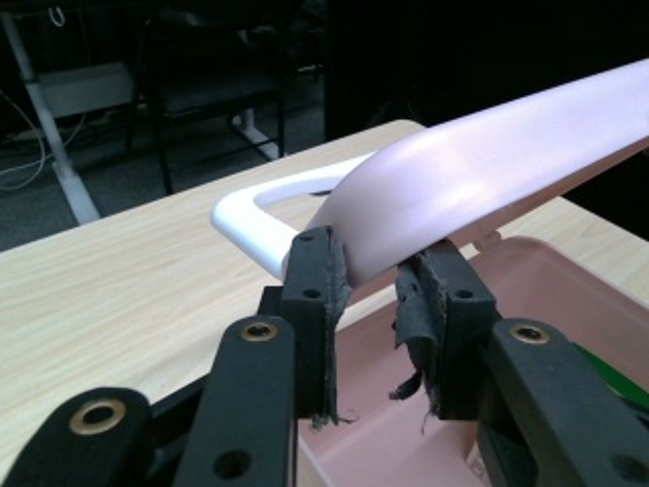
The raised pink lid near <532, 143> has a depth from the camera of 0.11 m.
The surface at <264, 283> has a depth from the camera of 0.44 m.
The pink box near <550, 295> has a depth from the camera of 0.31 m.
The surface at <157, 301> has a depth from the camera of 0.42 m.
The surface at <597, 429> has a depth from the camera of 0.05 m.
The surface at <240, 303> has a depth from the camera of 0.42 m.
